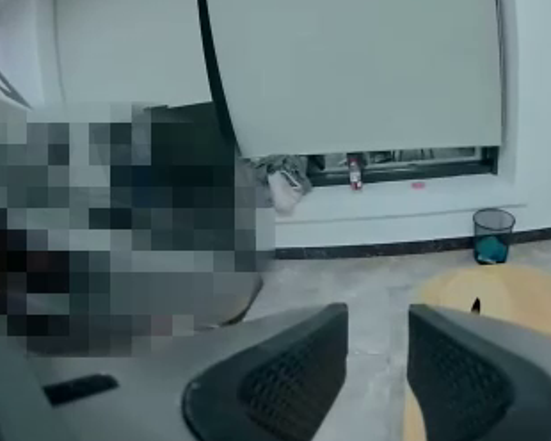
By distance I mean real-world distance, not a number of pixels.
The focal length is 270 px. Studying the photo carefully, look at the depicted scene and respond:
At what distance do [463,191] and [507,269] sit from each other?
788 millimetres

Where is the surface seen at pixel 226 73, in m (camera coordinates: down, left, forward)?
(-0.900, 0.355, 1.597)

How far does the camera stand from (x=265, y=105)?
5.182 feet

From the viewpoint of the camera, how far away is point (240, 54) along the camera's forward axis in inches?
58.99

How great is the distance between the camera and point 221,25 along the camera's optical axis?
146.4 cm

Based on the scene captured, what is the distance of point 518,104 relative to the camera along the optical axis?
32.52 inches

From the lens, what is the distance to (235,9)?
54.35 inches

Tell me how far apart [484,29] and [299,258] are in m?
1.71

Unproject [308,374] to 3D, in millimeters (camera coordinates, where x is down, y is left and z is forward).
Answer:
(53, -8, 88)

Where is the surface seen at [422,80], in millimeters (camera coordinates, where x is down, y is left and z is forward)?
(-726, -722, 1107)

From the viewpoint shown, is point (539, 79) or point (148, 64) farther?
point (148, 64)

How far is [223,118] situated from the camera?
1767mm

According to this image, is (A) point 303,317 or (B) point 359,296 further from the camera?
(B) point 359,296

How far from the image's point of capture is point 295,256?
1722mm

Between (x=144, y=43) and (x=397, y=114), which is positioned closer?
(x=397, y=114)

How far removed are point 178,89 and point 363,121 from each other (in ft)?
4.14

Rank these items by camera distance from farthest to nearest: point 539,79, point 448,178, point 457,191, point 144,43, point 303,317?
point 144,43
point 448,178
point 457,191
point 539,79
point 303,317

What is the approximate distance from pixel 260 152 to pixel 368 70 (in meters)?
0.86

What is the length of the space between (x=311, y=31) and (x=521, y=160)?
4.445 feet

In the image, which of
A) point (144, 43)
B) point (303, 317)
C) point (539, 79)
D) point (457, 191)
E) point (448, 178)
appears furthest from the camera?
point (144, 43)

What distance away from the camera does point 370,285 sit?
133.3 cm

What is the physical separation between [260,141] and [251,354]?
172.1cm

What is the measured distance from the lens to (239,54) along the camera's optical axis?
1504mm
